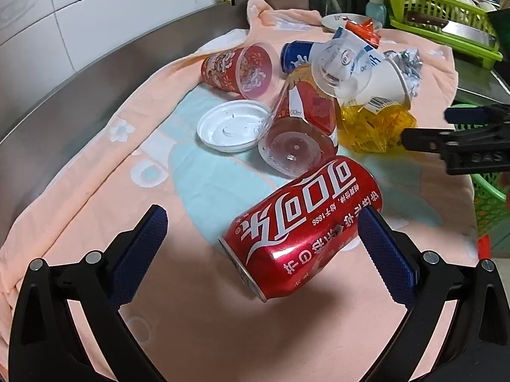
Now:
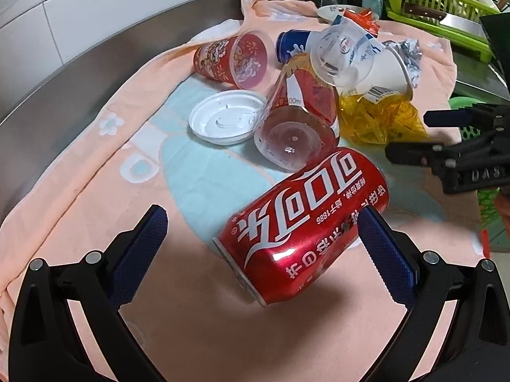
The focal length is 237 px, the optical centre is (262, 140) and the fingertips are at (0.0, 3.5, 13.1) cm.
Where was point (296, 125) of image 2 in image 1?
[297, 134]
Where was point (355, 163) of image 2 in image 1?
[350, 170]
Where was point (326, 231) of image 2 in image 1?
[320, 232]
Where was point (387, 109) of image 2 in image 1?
[387, 118]
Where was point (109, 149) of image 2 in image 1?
[120, 155]
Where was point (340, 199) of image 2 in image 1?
[334, 203]
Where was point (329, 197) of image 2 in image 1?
[324, 201]
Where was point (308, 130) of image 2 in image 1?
[309, 139]
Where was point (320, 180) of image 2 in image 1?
[317, 186]
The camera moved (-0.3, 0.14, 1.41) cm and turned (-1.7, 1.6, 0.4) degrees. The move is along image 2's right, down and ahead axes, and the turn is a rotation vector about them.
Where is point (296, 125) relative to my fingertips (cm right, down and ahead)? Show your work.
Same point in image 1: (297, 134)
Lens distortion: small
With the camera's turn undone = (297, 134) rotated by (1.7, -1.6, -0.4) degrees = (290, 127)
Shift in x = 290 - 296 = -6 px, too small to triangulate
Depth: about 18.6 cm
Right of the camera = (x - centre x) * depth / focal length = (296 - 262) * 18.6 / 237 = 2.7 cm
Down from the camera = (y - centre y) * depth / focal length = (125 - 140) * 18.6 / 237 = -1.2 cm
From the fingertips = (right, down, depth) - fingertips = (2.7, -1.2, 18.6) - (0.0, 3.5, 13.1) = (2.7, -4.7, 5.5) cm
Would the fingertips close on that exact spot? no
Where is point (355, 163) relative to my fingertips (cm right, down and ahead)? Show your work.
Same point in image 1: (350, 170)
Lens distortion: small
With the camera's turn undone = (350, 170) rotated by (1.7, -1.6, -0.4) degrees = (342, 162)
Shift in x = 342 - 355 = -13 px
Pixels from centre = 342 - 262 = 80 px
Depth = (focal length * move right - pixels from centre * move ahead) / shift = (237 * (-0.3) - 80 * 1.41) / (-13) = (-71.1 - 112.8) / (-13) = -183.9 / (-13) = 14.1 cm
Right of the camera: about 5.9 cm
Down from the camera: about 1.4 cm
From the fingertips = (right, down, depth) - fingertips = (5.9, 1.4, 14.1) - (0.0, 3.5, 13.1) = (5.9, -2.1, 1.0) cm
Would the fingertips close on that exact spot? no
